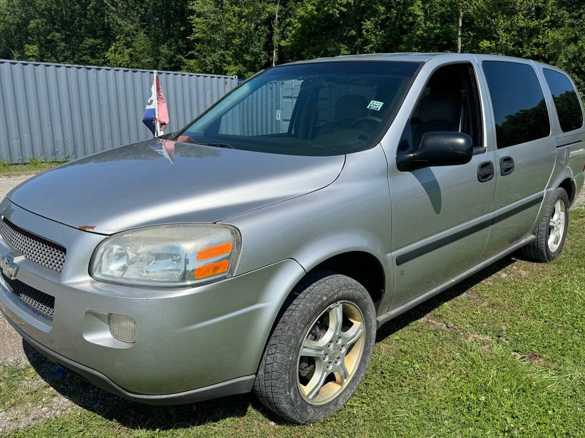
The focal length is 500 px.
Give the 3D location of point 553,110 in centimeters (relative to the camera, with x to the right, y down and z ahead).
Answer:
(229, -96, 434)

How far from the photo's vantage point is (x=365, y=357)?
267 centimetres

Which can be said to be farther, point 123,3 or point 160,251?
point 123,3

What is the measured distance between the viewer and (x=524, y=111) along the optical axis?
3.87 m

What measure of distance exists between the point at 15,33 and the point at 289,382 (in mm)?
84605

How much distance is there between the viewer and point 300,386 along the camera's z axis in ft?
7.73

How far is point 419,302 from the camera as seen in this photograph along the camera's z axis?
3079mm

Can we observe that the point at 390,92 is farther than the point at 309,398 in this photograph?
Yes

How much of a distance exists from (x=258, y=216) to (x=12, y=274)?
117 centimetres

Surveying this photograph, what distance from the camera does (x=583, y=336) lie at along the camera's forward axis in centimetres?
334

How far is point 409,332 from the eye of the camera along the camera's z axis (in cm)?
342

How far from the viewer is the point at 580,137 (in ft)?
15.8

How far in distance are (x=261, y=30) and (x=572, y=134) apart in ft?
138

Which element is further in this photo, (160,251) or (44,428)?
(44,428)

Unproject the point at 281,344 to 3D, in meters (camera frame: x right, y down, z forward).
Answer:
(-0.05, 0.55, 2.17)

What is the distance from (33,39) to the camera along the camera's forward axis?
64390 millimetres

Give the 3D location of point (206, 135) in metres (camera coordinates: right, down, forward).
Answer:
(-0.55, -0.54, 3.23)

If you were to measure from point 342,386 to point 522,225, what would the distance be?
2328 millimetres

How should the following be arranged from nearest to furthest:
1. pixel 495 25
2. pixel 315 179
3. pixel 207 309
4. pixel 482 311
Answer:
1. pixel 207 309
2. pixel 315 179
3. pixel 482 311
4. pixel 495 25

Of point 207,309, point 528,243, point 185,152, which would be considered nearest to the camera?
point 207,309

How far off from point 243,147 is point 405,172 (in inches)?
35.9

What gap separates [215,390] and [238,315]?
36 centimetres

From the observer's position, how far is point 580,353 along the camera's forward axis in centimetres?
311
